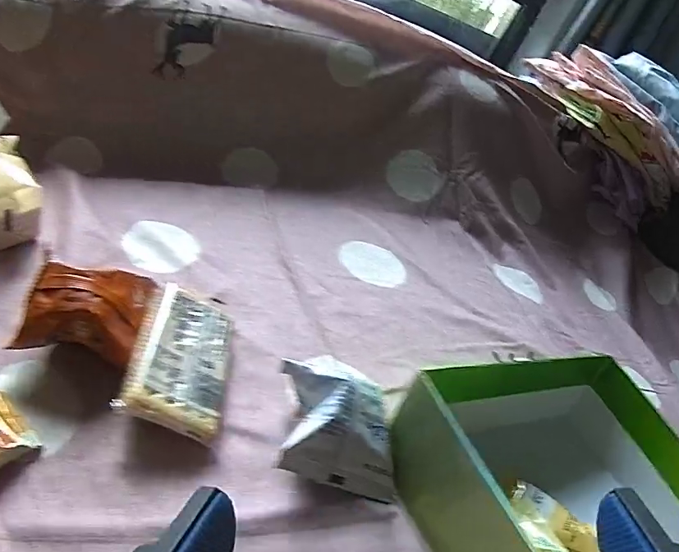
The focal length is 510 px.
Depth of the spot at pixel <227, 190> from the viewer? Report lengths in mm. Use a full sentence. The distance between the camera and the spot at pixel <227, 190> comes out to 517 mm.
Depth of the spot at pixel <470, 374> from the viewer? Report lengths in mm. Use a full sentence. The distance between the camera and the spot at pixel <470, 374> comes out to 292 mm.
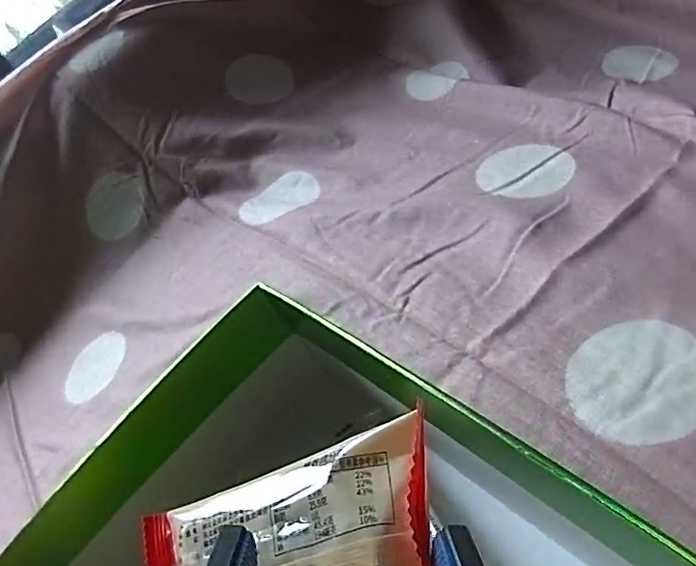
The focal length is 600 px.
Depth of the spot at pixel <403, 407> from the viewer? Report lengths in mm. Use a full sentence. The distance between the camera and the spot at pixel <403, 407> comes out to 228 mm.
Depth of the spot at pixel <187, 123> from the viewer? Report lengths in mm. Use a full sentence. The distance between the camera and the spot at pixel <187, 123> comes out to 555 mm.
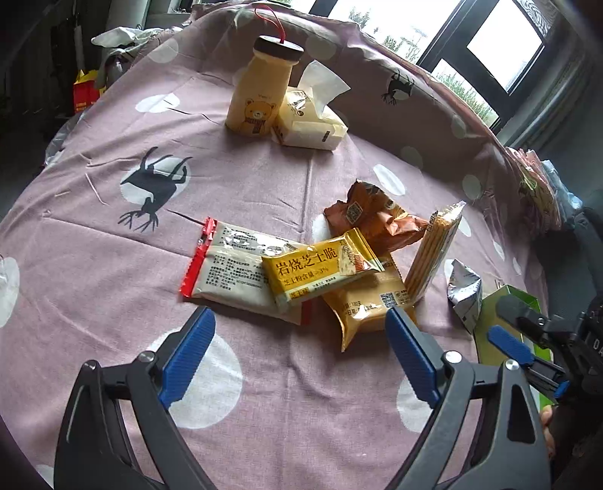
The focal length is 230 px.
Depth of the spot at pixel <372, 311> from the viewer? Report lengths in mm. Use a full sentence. The distance between the camera and the spot at pixel <372, 311> comes out to 167 mm.
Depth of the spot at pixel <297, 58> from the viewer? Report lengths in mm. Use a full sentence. The distance between the camera and the spot at pixel <297, 58> comes out to 208 mm.
